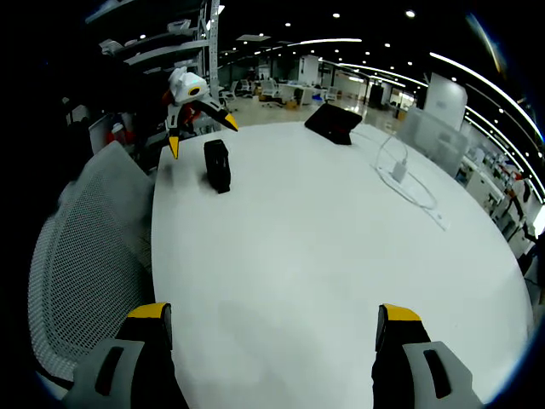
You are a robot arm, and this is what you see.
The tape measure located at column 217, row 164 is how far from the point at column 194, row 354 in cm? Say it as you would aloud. thirty-two centimetres
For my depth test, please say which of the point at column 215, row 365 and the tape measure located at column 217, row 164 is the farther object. the tape measure located at column 217, row 164
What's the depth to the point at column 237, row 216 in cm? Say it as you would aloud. twenty-nine centimetres
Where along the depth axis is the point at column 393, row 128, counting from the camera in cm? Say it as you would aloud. three hundred seventeen centimetres
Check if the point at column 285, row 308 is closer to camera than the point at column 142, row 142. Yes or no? yes
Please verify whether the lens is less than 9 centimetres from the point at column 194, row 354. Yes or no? no
